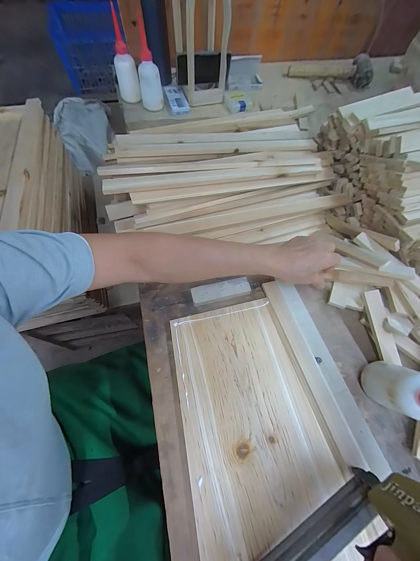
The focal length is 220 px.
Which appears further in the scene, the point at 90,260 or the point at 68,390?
the point at 68,390

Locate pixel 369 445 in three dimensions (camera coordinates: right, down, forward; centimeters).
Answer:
(21.9, 22.6, 27.3)

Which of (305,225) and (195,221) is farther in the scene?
(305,225)

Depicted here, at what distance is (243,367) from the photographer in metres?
0.331

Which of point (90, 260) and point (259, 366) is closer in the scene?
point (90, 260)

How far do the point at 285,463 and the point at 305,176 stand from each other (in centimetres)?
53.1

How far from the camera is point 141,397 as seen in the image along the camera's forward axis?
0.401m

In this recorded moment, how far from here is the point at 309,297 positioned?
0.395 meters

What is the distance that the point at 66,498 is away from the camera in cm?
25.0

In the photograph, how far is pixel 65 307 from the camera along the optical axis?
0.566m

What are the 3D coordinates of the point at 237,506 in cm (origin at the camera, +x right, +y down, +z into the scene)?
(3.5, 28.0, 25.0)

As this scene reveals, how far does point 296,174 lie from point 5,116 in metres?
0.651

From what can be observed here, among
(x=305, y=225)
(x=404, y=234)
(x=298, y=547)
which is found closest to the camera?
(x=298, y=547)

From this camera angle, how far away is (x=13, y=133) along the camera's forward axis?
19.53 inches

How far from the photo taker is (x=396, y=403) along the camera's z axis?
0.830 ft

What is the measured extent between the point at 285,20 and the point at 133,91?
1.848ft

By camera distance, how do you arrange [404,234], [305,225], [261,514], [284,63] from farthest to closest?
[284,63] > [305,225] > [404,234] > [261,514]

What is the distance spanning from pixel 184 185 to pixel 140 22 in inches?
26.79

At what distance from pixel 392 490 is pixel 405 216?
419 millimetres

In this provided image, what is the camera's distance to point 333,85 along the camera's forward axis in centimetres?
80.3

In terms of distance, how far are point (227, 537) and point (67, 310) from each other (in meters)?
0.570

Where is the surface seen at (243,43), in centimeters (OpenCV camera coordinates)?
(12.1, -81.8, 79.8)

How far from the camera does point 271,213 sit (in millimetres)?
448
